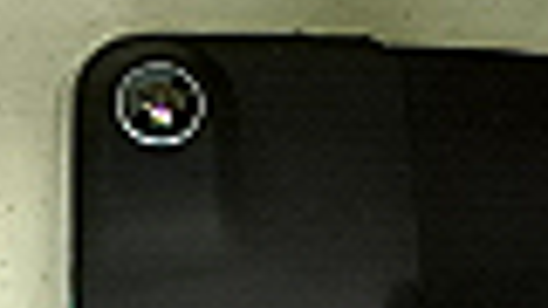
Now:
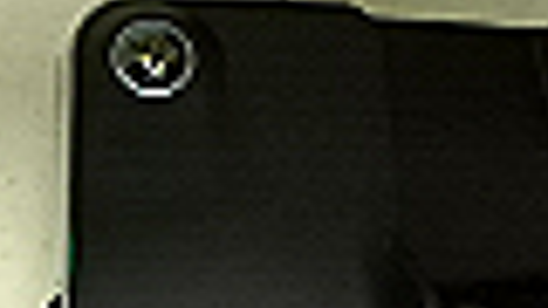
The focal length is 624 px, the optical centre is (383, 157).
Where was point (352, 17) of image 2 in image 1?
[372, 51]
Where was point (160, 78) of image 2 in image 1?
[167, 126]
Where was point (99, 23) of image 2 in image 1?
[101, 65]
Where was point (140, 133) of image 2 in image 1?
[146, 184]
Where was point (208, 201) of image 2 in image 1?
[219, 257]
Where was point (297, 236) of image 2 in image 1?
[314, 292]
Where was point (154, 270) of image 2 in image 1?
out of view
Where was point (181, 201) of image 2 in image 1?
[190, 258]
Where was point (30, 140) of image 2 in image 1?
[30, 165]
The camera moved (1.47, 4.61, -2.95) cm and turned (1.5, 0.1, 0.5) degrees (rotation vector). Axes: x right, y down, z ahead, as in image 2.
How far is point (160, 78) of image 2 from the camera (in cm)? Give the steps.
Match in image 1: (167, 126)
Lens distortion: small
Without the rotation = (167, 126) rotated by (-1.5, -0.1, -0.5) degrees = (166, 144)
Parallax in y = 144 - 78 = 66 px
Pixels from centre = 144 - 157 = -13 px
Depth = (focal length × move down - pixels from centre × move ahead) / parallax = (624 × 4.61 - (-13) × (-2.95)) / 66 = (2876.64 - 38.35) / 66 = 2838.29 / 66 = 43.0 cm
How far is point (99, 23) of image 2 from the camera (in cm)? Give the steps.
Match in image 1: (101, 65)
Lens distortion: small
Without the rotation = (101, 65) rotated by (-1.5, -0.1, -0.5) degrees = (100, 84)
Parallax in y = 84 - 23 = 61 px
Pixels from centre = 84 - 157 = -73 px
Depth = (focal length × move down - pixels from centre × move ahead) / parallax = (624 × 4.61 - (-73) × (-2.95)) / 61 = (2876.64 - 215.35) / 61 = 2661.29 / 61 = 43.6 cm
